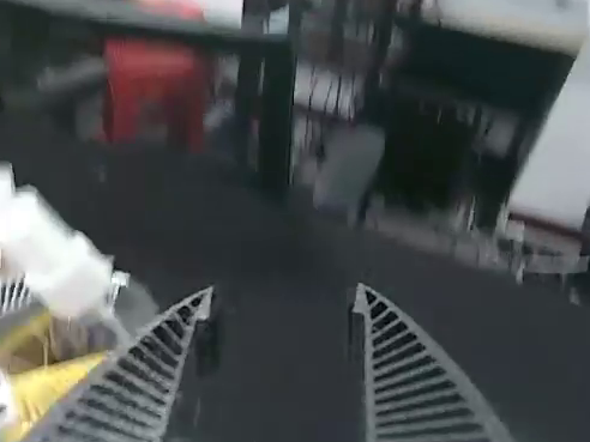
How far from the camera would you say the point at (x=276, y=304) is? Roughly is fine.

roughly 465 mm

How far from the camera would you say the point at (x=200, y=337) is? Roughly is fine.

roughly 111 mm

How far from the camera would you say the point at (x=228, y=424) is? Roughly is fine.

roughly 377 mm

